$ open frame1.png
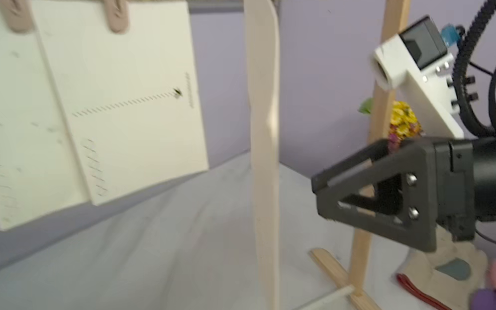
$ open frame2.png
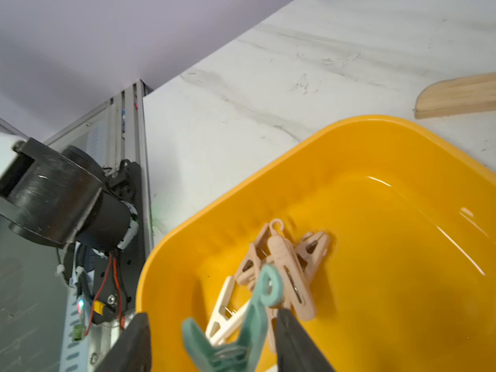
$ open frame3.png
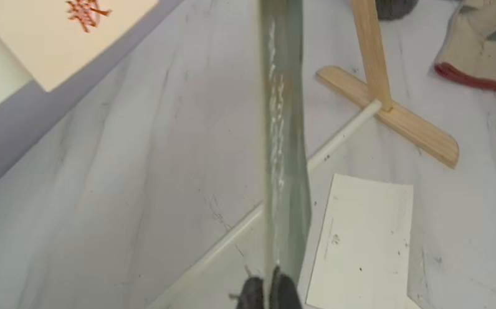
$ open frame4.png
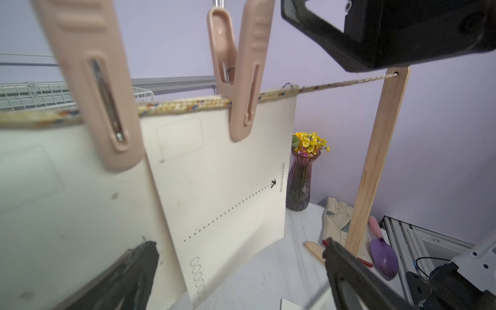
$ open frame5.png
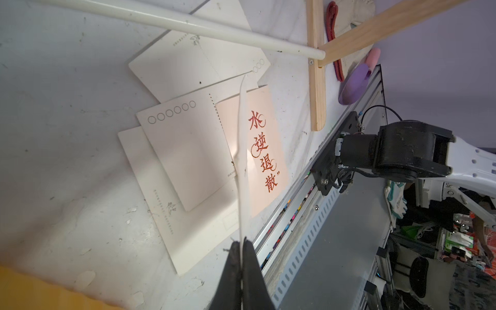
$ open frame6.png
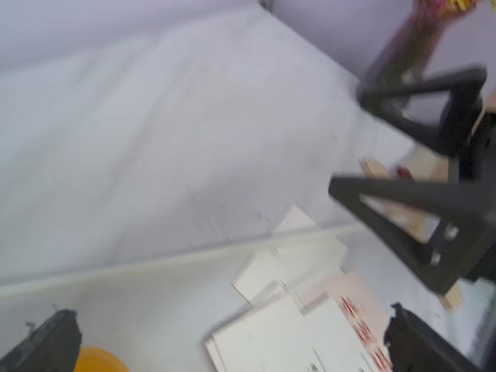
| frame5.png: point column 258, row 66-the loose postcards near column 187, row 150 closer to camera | the loose postcards near column 187, row 150 |
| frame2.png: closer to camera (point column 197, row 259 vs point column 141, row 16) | point column 197, row 259 |
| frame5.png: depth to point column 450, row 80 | 42.9 centimetres |
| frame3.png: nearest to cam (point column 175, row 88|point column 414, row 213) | point column 414, row 213 |
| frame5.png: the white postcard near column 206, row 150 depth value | 18.6 centimetres |
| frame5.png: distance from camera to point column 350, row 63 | 37.4 centimetres |
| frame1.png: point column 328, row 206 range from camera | 22.8 centimetres |
